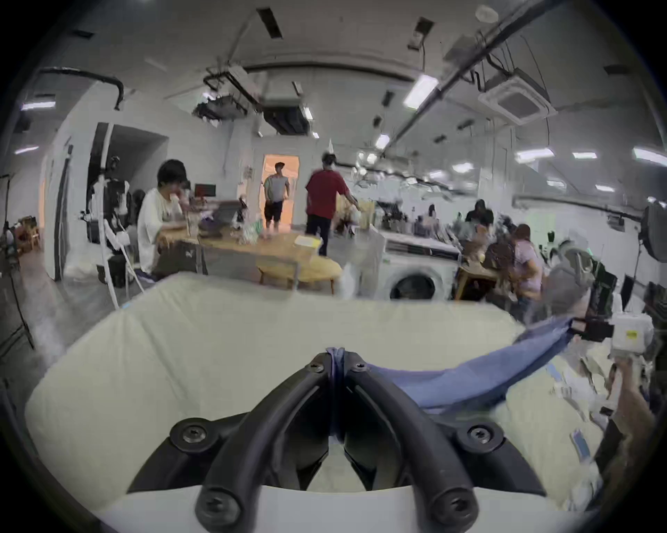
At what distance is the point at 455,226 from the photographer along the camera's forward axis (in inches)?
86.40

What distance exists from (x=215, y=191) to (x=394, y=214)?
4.62 metres

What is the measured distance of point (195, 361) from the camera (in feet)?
1.31

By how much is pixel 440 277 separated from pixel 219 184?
5896mm

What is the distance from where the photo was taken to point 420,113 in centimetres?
343.4

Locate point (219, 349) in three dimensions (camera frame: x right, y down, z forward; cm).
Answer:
(-32.5, 23.3, 46.9)

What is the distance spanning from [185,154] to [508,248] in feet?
19.07

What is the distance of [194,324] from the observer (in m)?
0.54

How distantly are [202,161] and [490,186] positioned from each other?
27.545ft

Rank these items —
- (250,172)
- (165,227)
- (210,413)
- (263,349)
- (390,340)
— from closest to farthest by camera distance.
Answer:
(210,413) < (263,349) < (390,340) < (165,227) < (250,172)

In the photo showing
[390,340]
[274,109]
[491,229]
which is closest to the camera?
[390,340]

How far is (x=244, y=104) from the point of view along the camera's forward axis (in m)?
3.83

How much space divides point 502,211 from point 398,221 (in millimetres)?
5335

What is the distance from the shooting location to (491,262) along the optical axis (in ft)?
4.06

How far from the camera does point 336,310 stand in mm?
825

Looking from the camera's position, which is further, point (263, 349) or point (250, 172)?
point (250, 172)

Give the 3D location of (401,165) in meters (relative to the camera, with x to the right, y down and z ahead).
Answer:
(2.680, -4.069, 6.899)

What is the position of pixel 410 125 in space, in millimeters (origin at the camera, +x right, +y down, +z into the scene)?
(2093, -3916, 4263)

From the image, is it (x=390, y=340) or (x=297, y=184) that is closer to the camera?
(x=390, y=340)

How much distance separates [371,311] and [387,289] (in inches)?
18.88

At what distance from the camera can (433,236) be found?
1.56 metres

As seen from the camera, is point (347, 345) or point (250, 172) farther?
point (250, 172)

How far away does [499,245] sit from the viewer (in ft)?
3.96
